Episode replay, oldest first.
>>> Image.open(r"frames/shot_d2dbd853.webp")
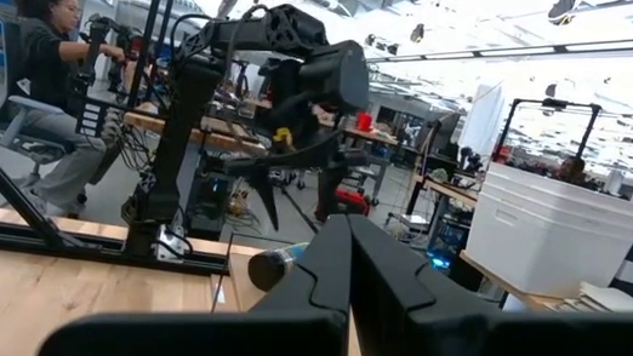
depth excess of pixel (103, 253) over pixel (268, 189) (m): 0.24
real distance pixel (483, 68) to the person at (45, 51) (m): 4.66
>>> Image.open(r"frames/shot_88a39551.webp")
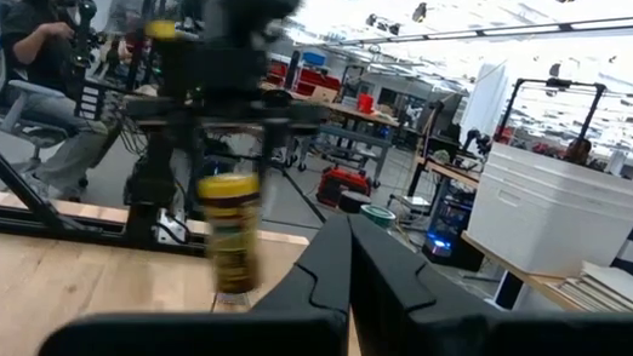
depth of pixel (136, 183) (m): 0.70
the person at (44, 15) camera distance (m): 2.16
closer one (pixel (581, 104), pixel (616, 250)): pixel (616, 250)
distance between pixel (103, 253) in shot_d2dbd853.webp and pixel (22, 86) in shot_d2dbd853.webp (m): 2.07
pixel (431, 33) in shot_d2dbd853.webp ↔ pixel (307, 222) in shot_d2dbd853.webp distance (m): 3.10
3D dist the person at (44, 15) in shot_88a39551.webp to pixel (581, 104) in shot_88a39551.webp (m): 4.07
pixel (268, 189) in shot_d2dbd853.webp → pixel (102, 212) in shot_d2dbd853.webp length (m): 2.76
